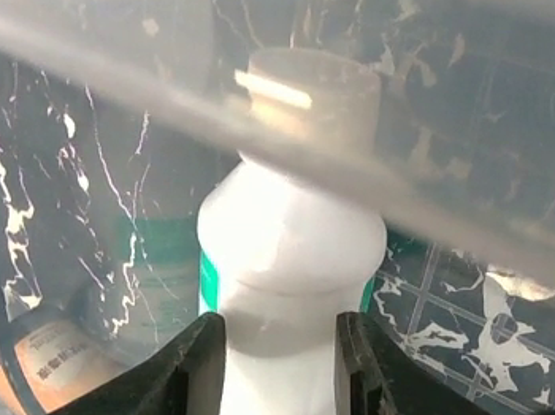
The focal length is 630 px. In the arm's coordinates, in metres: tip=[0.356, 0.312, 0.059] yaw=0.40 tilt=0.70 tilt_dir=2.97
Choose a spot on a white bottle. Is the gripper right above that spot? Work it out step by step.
White bottle: at (292, 254)
Spot straight below the gripper: (279, 321)
Gap right in the image ≈ 0.003 m
Gap up in the image ≈ 0.019 m
Image right, in the arm's axes = (cos(yaw), sin(yaw)) = (cos(0.40), sin(0.40)) = (0.921, 0.389)
Image up, in the arm's axes = (-sin(yaw), cos(yaw)) = (-0.389, 0.921)
Move = gap right × image right + gap up × image up = 0.003 × (0.921, 0.389) + 0.019 × (-0.389, 0.921) = (-0.005, 0.019) m
Target = tip + move = (0.356, 0.312) + (-0.005, 0.019) = (0.351, 0.331) m
Length of the move = √((-0.005)² + 0.019²) = 0.01965 m
Lined up (within 0.02 m)? 0.01965 < 0.02, so yes
